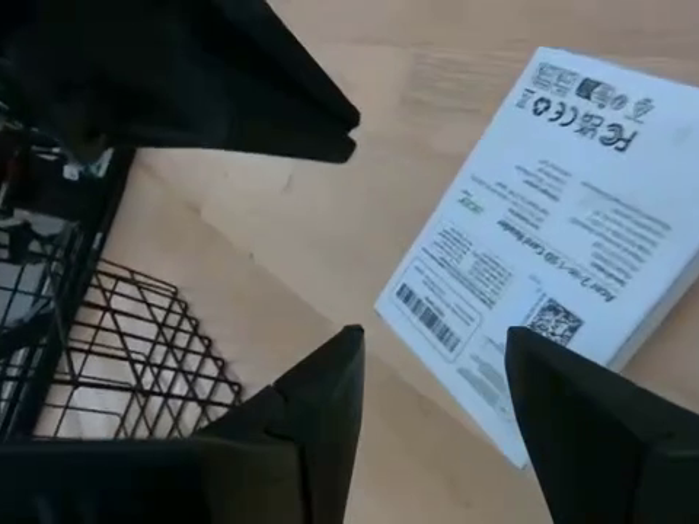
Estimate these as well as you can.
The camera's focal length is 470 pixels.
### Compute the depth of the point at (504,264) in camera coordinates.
about 6.0 inches

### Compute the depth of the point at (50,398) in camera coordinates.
about 21.4 inches

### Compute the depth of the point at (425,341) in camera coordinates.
about 6.8 inches

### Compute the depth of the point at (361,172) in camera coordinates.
about 9.5 inches

